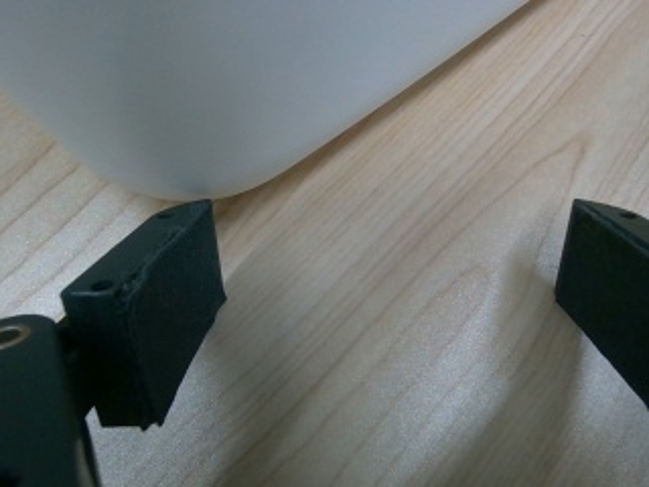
Need to know the nearer one: the surface at (x=633, y=61) or the surface at (x=394, y=55). The surface at (x=394, y=55)
From the viewpoint of this shot, is the surface at (x=347, y=169) under 0.05 m away? No
Tell me if the surface at (x=246, y=445) is nearer to the camera than 0.06 m. No
Looking at this photo, is the surface at (x=17, y=41) or the surface at (x=609, y=392) farther from where the picture was taken? The surface at (x=609, y=392)
Depth of the surface at (x=433, y=467) from the viewer in metres? 0.086 m
